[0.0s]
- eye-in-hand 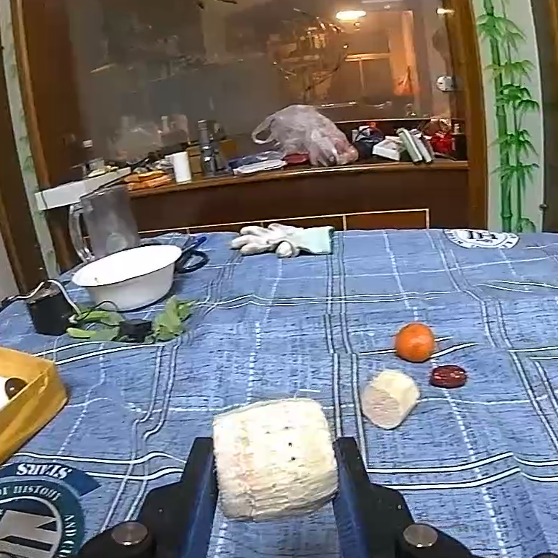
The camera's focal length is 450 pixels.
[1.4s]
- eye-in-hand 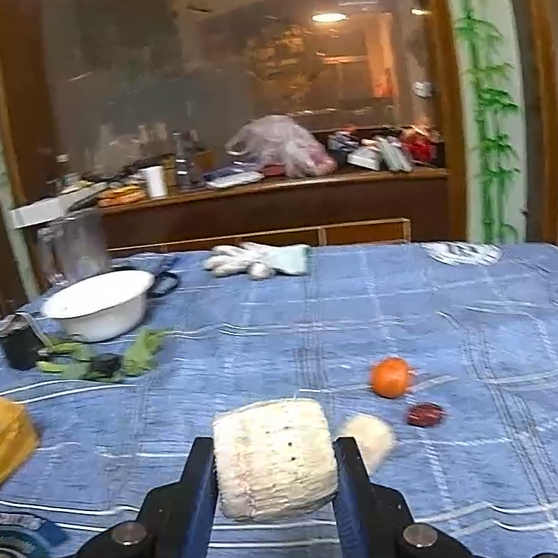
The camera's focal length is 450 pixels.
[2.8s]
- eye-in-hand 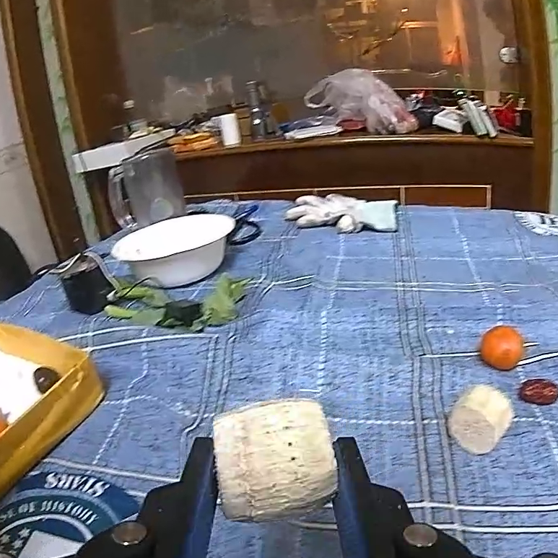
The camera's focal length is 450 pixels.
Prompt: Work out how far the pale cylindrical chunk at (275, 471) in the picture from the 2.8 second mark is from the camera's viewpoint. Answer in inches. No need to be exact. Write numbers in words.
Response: four inches

